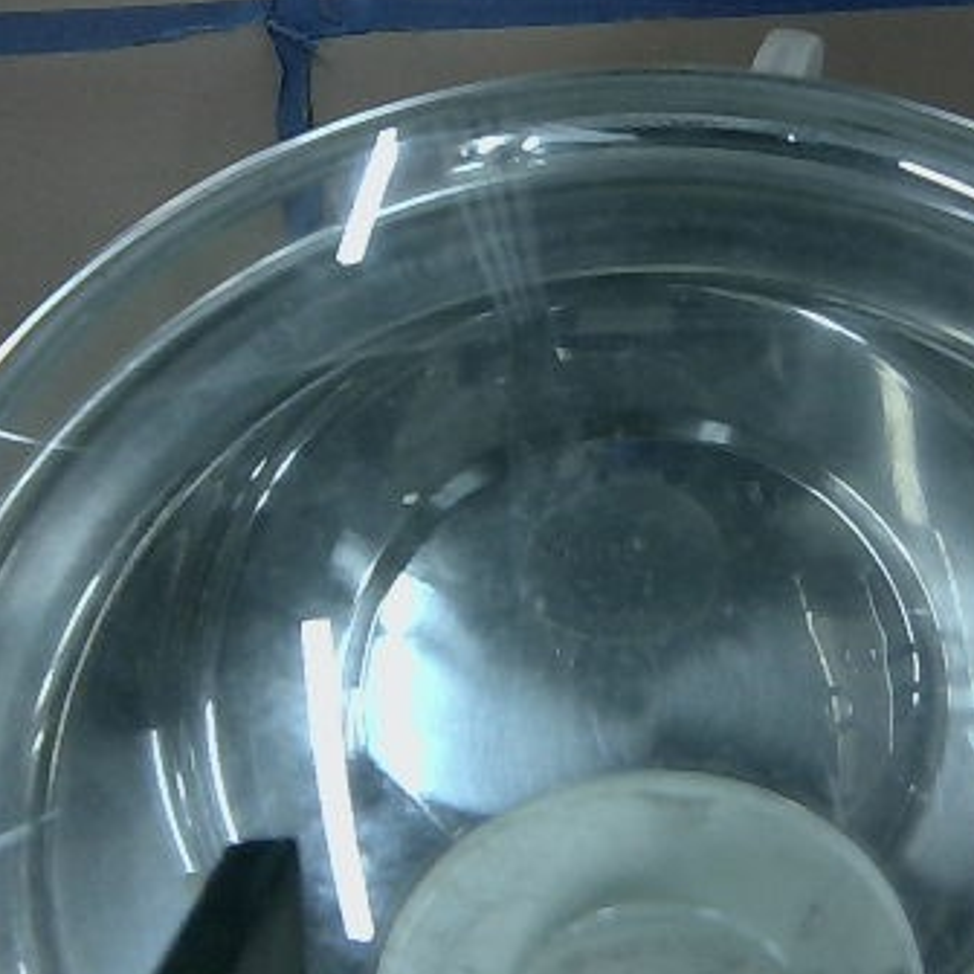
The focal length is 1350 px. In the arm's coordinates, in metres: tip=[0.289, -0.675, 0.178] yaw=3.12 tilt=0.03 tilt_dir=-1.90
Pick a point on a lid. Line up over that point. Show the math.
Lid: at (639, 558)
Where the gripper would land: (703, 859)
Offset right in the picture ≈ -0.004 m
Offset up in the picture ≈ 0.010 m
Picture right, in the arm's axes = (cos(yaw), sin(yaw)) = (cos(3.12), sin(3.12)) = (-1.000, 0.022)
Picture up, in the arm's axes = (-sin(yaw), cos(yaw)) = (-0.022, -1.000)
Move = offset right · picture right + offset up · picture up = -0.004 · (-1.000, 0.022) + 0.010 · (-0.022, -1.000) = (0.004, -0.010) m
Goal = tip + move = (0.289, -0.675) + (0.004, -0.010) = (0.293, -0.685) m
Distance to move = √(0.004² + (-0.010)²) = 0.011 m
Lined up to begin with (within 0.02 m)? 0.011 < 0.02, so yes
